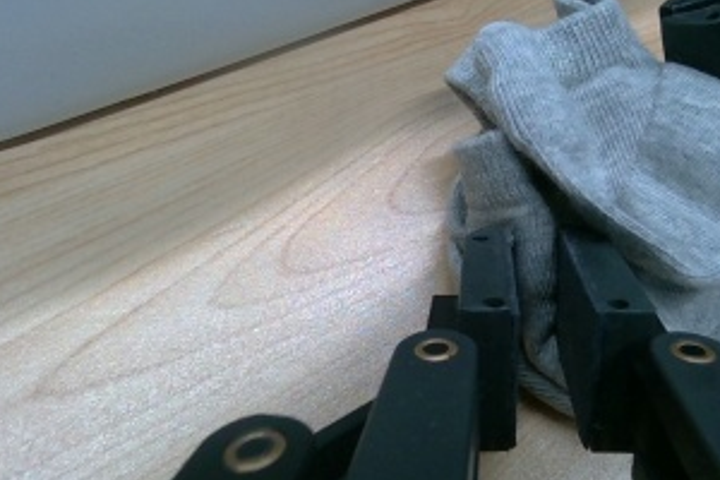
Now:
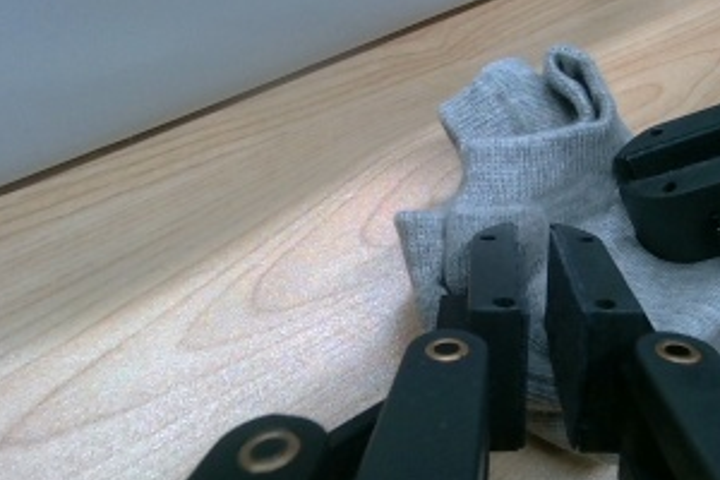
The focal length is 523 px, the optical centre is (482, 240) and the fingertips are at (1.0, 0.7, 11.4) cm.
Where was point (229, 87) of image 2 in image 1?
[246, 47]
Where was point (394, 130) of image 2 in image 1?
[420, 97]
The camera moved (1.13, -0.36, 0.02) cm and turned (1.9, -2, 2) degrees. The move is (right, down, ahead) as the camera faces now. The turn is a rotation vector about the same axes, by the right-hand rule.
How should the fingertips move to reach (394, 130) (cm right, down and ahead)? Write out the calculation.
Match in image 1: (420, 97)
Lens distortion: small
With the camera's turn undone = (420, 97) rotated by (-1.9, 2, -2) degrees = (434, 118)
Disparity in x = 434 - 394 = 40 px
Pixels from centre = 434 - 482 = -48 px
Depth = (focal length * move right - pixels from centre * move ahead) / disparity = (523 * 1.13 - (-48) * 0.02) / 40 = (590.99 - (-0.96)) / 40 = 591.95 / 40 = 14.8 cm
Right of the camera = (x - centre x) * depth / focal length = (394 - 482) * 14.8 / 523 = -2.5 cm
Down from the camera = (y - centre y) * depth / focal length = (130 - 240) * 14.8 / 523 = -3.1 cm
Offset = (right, down, depth) - fingertips = (-2.5, -3.1, 14.8) - (1.0, 0.7, 11.4) = (-3.5, -3.8, 3.4) cm
Would the fingertips close on that exact spot? no
